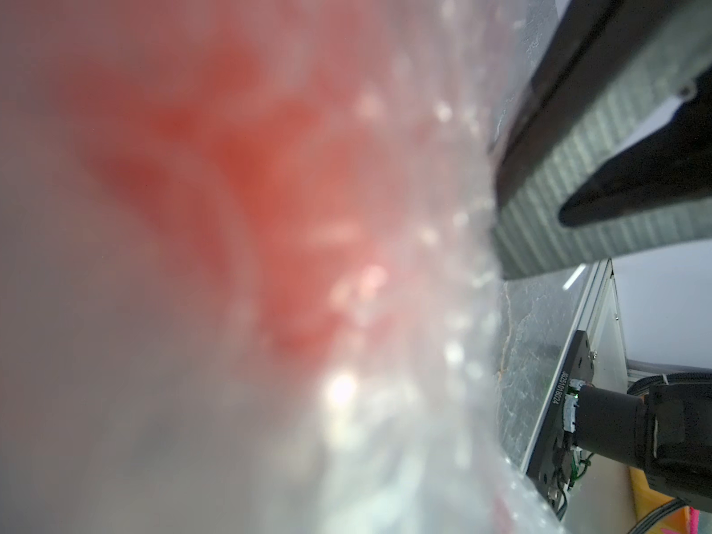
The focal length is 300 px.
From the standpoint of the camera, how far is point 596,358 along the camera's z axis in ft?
1.383

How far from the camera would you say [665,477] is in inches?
9.33

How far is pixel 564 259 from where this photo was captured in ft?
0.204

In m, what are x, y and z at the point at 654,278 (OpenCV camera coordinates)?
(0.489, 0.018, 0.483)

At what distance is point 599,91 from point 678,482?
0.335m

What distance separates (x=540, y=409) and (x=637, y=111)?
313 millimetres

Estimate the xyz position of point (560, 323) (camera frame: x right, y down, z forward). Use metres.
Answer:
(0.230, 0.060, 0.334)

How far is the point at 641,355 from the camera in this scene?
0.563 meters

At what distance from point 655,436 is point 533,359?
104 mm

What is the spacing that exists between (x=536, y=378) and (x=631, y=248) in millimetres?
277

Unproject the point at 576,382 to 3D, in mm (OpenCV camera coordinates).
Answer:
(238, 116, 321)

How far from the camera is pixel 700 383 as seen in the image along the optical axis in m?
0.238

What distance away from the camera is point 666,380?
258mm

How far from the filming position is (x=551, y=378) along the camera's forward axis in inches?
12.15

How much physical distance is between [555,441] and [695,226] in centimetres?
31.8

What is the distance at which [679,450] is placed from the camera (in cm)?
23.1

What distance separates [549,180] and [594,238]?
0.049 ft

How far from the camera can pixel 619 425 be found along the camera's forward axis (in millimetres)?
272
